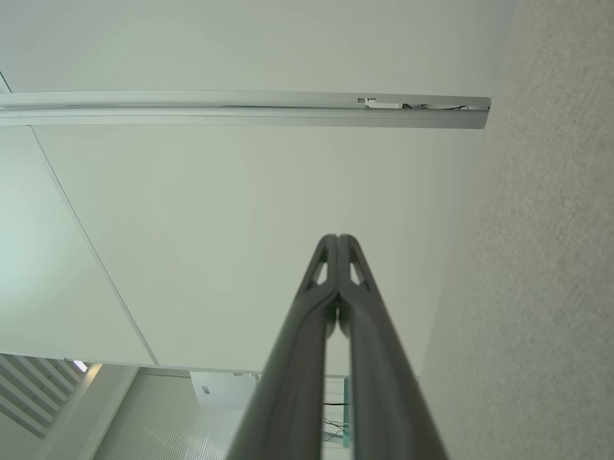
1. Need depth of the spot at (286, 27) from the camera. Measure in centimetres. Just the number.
57.4
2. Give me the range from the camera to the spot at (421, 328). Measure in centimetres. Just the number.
99.2
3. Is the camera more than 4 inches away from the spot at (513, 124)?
Yes
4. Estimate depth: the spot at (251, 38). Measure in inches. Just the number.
23.5
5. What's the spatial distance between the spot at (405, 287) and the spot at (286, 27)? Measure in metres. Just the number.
0.710
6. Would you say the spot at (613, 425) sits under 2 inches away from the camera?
No
